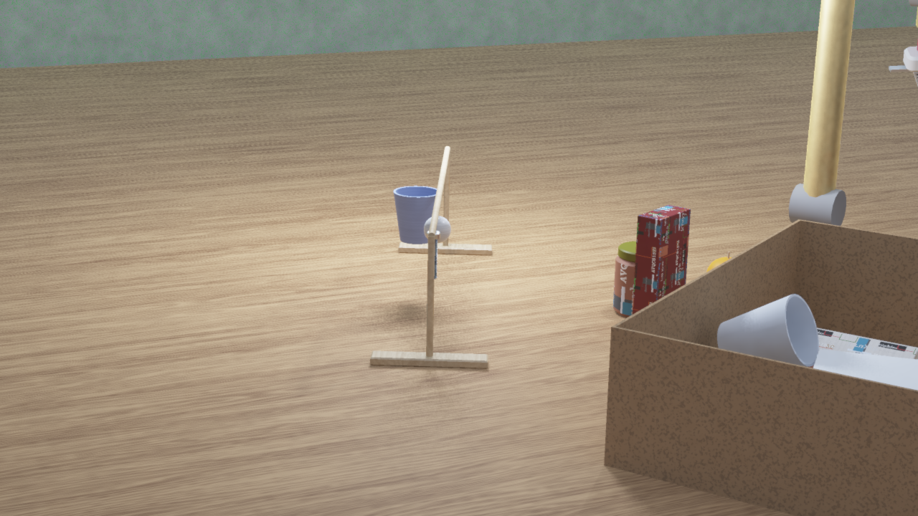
The segment joining the cup at (414, 212) and point (43, 19) has a length of 245 centimeters.
Between the box at (660, 254) and point (847, 337), the distance is 31 centimeters.
Straight-line distance, point (644, 362) to point (802, 488): 22 centimeters.
